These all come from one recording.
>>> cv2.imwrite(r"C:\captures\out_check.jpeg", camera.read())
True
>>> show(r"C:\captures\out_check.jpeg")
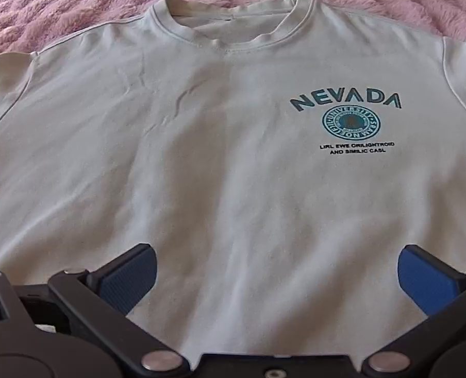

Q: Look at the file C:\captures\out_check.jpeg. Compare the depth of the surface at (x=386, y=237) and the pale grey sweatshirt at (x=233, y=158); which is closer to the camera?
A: The surface at (x=386, y=237).
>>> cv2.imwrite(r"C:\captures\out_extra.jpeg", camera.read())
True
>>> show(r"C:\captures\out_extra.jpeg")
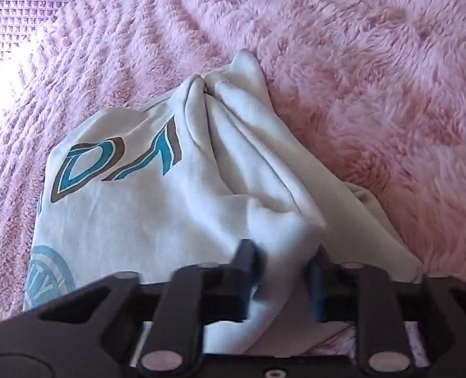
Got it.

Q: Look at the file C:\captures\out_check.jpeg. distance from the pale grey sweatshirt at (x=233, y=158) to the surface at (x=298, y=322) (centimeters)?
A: 13.1 centimetres.
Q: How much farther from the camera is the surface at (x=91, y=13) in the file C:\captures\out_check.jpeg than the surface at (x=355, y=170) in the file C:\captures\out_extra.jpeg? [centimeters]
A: 29.8 centimetres.
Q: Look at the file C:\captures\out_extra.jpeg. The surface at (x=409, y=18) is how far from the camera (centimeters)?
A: 22.6 centimetres.
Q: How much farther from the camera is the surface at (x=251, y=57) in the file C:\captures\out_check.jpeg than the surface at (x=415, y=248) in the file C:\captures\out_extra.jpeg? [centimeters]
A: 22.7 centimetres.
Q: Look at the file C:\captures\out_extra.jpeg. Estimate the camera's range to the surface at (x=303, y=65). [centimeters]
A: 25.7 centimetres.
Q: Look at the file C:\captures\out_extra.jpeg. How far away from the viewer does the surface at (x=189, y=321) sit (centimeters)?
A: 7.2 centimetres.
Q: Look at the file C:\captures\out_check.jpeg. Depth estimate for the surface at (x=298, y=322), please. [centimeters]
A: 19.7 centimetres.
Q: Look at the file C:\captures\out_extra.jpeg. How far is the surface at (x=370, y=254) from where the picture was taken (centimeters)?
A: 12.6 centimetres.
